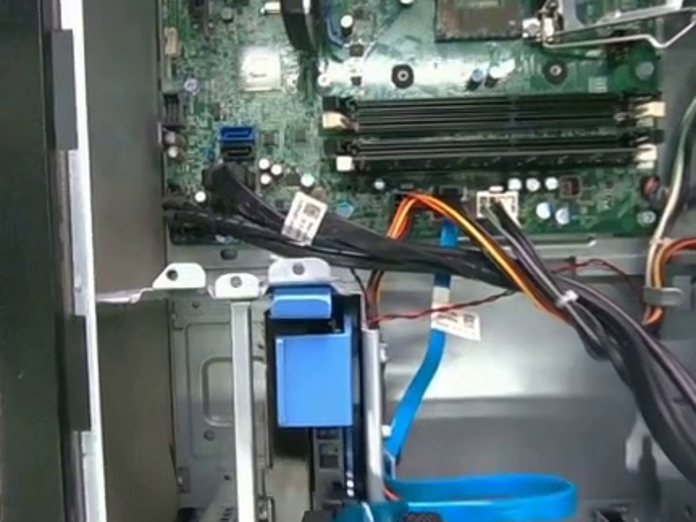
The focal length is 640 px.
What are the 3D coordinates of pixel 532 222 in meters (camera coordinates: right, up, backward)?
(0.091, 0.019, -0.322)

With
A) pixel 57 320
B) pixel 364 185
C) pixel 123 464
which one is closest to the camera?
pixel 57 320

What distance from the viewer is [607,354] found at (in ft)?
0.854

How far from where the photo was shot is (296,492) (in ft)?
0.611

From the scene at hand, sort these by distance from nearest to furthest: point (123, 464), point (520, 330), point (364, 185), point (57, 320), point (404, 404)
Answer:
point (57, 320) → point (123, 464) → point (404, 404) → point (364, 185) → point (520, 330)

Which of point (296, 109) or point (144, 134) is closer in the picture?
point (144, 134)

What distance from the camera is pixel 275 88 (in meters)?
0.323

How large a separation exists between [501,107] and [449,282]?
96 millimetres

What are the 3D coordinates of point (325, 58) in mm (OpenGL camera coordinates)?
(-11, 100, -324)

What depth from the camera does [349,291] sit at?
0.625 feet

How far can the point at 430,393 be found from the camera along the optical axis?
340 millimetres

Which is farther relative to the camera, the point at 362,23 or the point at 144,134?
the point at 362,23

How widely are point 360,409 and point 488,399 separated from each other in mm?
165

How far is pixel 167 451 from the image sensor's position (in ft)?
1.029

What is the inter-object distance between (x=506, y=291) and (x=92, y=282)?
0.583ft

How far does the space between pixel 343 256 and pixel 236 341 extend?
8.7cm

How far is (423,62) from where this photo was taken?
12.77 inches

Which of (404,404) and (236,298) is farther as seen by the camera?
(404,404)

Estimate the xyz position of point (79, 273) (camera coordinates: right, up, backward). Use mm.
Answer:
(-73, -4, -172)

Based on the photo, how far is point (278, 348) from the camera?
181 millimetres

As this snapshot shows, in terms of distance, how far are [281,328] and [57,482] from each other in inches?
2.86

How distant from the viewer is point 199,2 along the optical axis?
0.319 meters

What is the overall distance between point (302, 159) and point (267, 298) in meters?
0.149
